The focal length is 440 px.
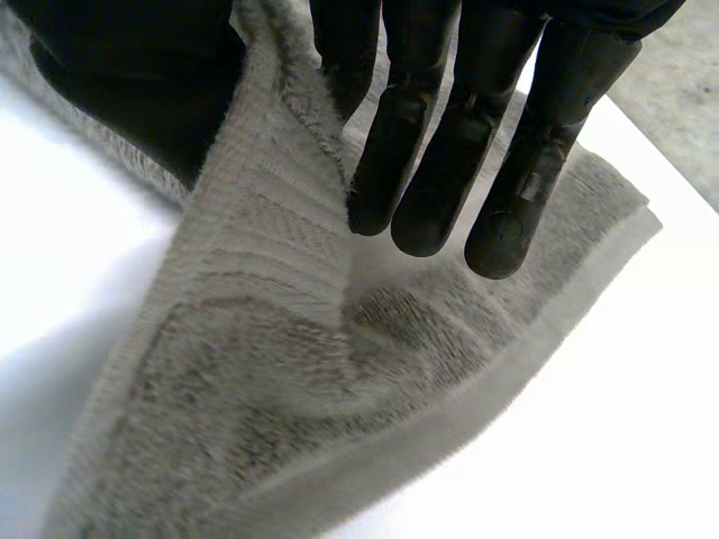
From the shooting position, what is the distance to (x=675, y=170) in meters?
0.559

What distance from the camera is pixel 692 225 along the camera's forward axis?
476 millimetres

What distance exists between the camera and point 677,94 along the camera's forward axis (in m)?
0.548

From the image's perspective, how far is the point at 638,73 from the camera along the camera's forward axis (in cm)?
57.1
